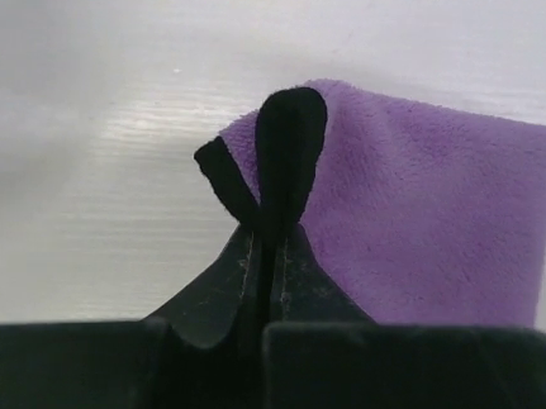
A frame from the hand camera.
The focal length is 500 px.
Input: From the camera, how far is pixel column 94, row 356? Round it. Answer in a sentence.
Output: That's 0.03 m.
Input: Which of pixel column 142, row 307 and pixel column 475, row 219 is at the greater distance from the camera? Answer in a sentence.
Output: Pixel column 142, row 307 is further away.
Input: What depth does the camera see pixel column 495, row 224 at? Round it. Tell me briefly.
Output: Close to 0.17 m.
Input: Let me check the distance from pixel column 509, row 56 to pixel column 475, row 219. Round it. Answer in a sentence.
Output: I get 0.07 m.
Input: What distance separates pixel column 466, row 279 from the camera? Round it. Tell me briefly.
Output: About 0.18 m from the camera.
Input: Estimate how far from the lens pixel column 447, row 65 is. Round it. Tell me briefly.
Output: Depth: 0.19 m.
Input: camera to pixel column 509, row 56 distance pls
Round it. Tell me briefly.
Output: Roughly 0.19 m from the viewpoint.
